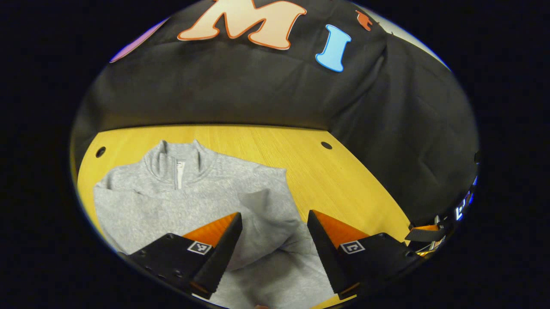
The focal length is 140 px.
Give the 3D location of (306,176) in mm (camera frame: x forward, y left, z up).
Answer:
(350, -83, -61)

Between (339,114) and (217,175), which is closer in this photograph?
(217,175)

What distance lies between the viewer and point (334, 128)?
2.145 ft

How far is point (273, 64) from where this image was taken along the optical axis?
0.341 m

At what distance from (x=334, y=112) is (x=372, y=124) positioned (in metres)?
0.275

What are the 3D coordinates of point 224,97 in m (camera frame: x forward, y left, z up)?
(0.377, 0.157, 0.208)

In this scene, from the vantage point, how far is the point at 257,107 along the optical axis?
1.408 feet

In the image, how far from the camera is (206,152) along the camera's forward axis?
30.8cm

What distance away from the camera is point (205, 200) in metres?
0.217

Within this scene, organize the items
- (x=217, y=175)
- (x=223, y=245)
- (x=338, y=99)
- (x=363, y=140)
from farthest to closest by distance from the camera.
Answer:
(x=363, y=140)
(x=338, y=99)
(x=217, y=175)
(x=223, y=245)

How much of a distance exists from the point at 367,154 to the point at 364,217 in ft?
1.971

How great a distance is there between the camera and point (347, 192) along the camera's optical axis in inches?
13.47

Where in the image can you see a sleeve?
[262,214]

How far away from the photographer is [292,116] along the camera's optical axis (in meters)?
0.501

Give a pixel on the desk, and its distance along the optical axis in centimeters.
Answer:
(343, 185), 36.2 centimeters

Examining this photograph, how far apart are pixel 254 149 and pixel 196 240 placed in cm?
31.2

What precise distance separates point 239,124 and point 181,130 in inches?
8.04

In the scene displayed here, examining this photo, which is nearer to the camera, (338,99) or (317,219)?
(317,219)

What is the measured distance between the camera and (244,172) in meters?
0.297

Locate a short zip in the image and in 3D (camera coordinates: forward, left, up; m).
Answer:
(178, 174), at (0.249, 0.214, -0.046)
